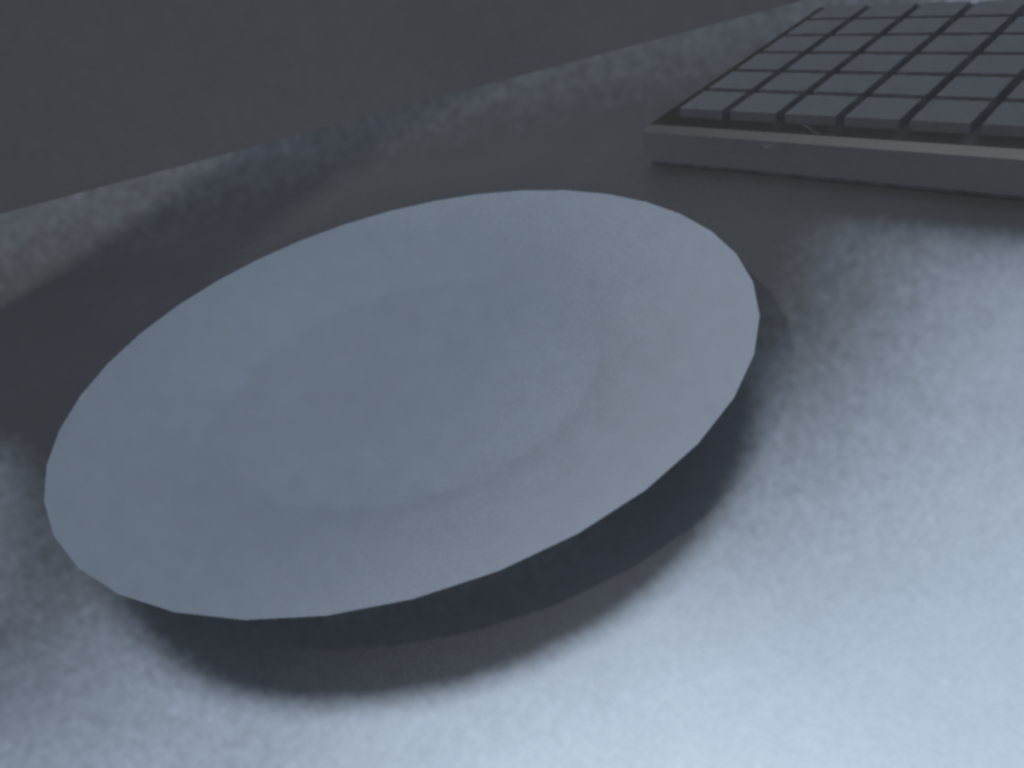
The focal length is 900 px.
**What depth does the camera see the plate at [401, 404] at?**
21cm.

**From the camera, how far is the spot at pixel [58, 438]?**
22cm.

**Not the pixel distance, the real one: how far is the spot at pixel [828, 166] from the plate at [401, 404]?**
15cm.

